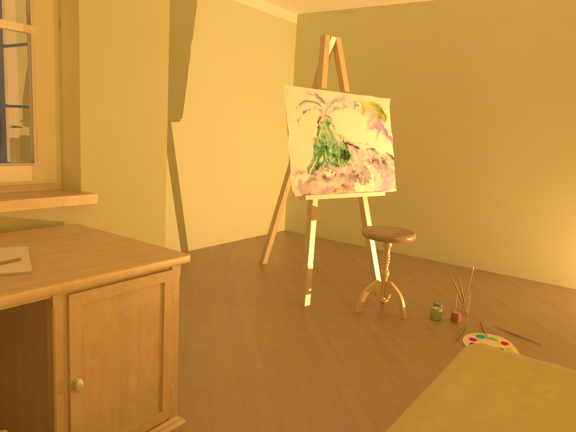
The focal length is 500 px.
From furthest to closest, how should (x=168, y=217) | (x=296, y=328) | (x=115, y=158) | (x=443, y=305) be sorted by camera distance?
1. (x=168, y=217)
2. (x=443, y=305)
3. (x=296, y=328)
4. (x=115, y=158)

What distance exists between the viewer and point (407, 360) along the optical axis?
261 cm

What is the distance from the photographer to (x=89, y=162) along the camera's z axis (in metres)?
2.10

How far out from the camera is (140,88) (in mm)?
2259

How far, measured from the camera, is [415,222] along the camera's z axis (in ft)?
16.0

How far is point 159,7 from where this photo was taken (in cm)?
228

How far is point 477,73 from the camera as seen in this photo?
4.40m

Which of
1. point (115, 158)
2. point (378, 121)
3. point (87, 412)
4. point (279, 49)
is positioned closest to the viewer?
point (87, 412)

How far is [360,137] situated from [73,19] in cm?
216

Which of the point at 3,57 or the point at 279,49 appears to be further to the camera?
the point at 279,49

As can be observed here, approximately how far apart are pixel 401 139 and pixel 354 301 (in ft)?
6.65

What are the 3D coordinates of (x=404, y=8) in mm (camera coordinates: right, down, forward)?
(1105, -1962, 4721)

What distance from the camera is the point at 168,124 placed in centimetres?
420

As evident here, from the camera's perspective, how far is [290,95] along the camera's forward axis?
3239 millimetres

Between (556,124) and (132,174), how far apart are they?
137 inches

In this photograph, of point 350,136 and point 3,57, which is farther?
point 350,136

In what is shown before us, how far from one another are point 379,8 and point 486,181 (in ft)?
6.49

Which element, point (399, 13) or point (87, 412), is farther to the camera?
point (399, 13)

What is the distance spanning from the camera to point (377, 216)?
16.8 ft

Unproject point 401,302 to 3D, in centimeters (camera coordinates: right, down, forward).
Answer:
(73, 56, 321)

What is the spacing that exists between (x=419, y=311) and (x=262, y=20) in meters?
3.25

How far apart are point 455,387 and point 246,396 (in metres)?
1.01

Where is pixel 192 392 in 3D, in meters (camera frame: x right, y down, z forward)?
(-0.42, 0.77, 2.18)
